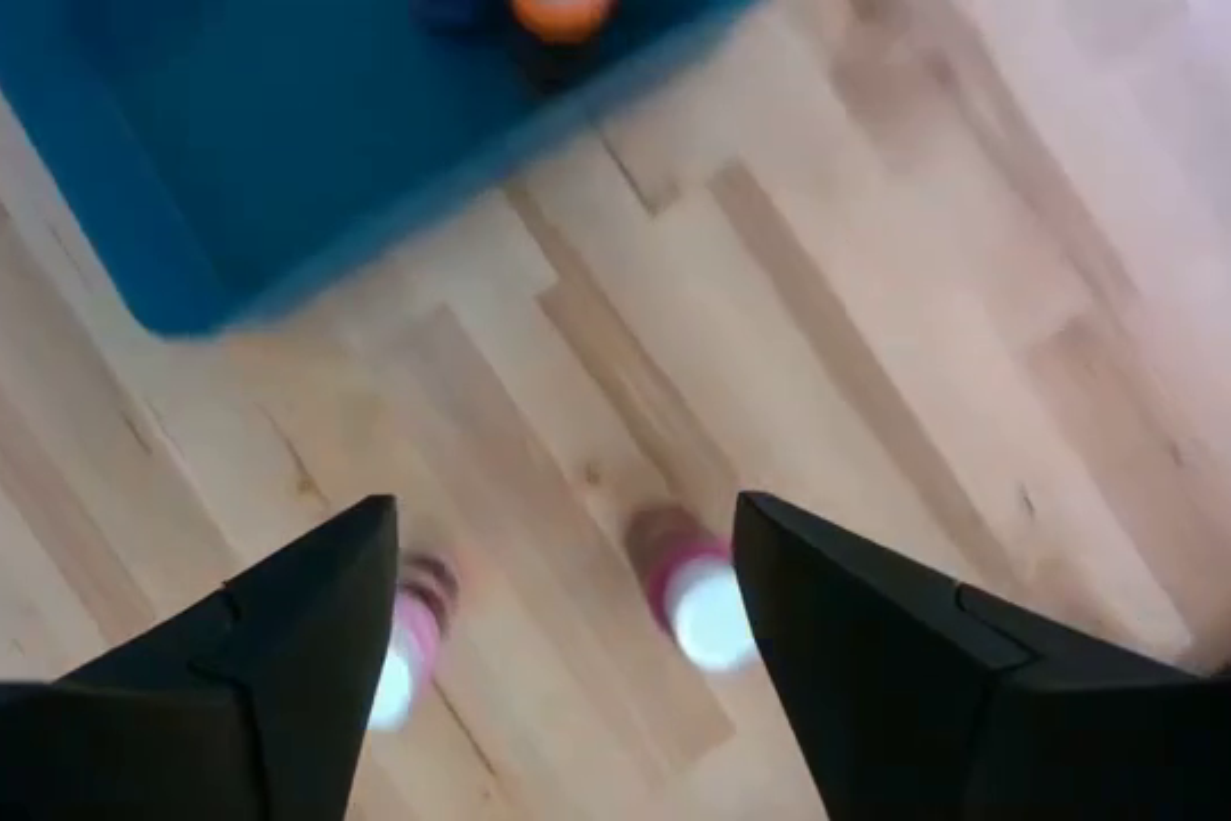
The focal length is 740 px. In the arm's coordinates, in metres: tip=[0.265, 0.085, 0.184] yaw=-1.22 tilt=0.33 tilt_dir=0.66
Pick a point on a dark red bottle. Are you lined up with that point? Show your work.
Dark red bottle: at (703, 605)
Where the gripper would land: (588, 429)
Gap right in the picture ≈ 0.033 m
Gap up in the picture ≈ -0.041 m
Picture right, in the arm's axes = (cos(yaw), sin(yaw)) = (cos(-1.22), sin(-1.22)) = (0.344, -0.939)
Picture up, in the arm's axes = (-sin(yaw), cos(yaw)) = (0.939, 0.344)
Move = gap right · picture right + gap up · picture up = 0.033 · (0.344, -0.939) + (-0.041) · (0.939, 0.344) = (-0.027, -0.045) m
Goal = tip + move = (0.265, 0.085) + (-0.027, -0.045) = (0.238, 0.040) m
Length of the move = √((-0.027)² + (-0.045)²) = 0.052 m
Lined up (within 0.02 m)? 0.052 ≥ 0.02, so no
